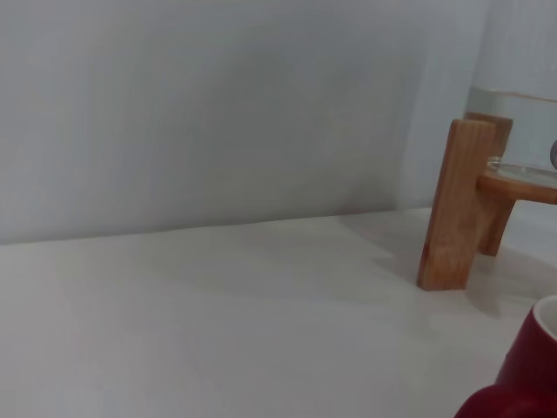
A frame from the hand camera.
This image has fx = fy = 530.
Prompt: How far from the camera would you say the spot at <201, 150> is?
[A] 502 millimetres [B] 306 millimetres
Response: A

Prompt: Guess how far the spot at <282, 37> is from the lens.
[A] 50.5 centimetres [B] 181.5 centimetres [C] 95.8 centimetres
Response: A

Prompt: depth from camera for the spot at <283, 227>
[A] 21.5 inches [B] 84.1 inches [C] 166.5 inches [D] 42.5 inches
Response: A

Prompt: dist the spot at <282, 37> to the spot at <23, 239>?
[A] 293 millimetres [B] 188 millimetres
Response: A

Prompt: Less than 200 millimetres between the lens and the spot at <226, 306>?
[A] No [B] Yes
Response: A

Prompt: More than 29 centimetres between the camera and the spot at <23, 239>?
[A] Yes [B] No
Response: A

